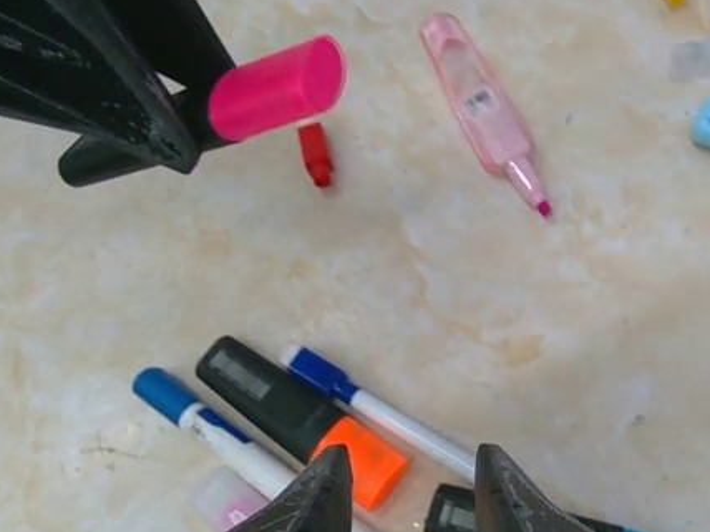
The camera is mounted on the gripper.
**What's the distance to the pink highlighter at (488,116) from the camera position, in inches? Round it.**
I'd estimate 14 in.

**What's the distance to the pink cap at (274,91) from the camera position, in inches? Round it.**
I'd estimate 7 in.

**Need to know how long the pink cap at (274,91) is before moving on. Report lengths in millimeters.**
Around 39 mm, longest side.

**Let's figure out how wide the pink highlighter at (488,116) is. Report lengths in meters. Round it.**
0.03 m wide.

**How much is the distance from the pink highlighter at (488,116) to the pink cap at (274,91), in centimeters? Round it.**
Looks like 18 cm.

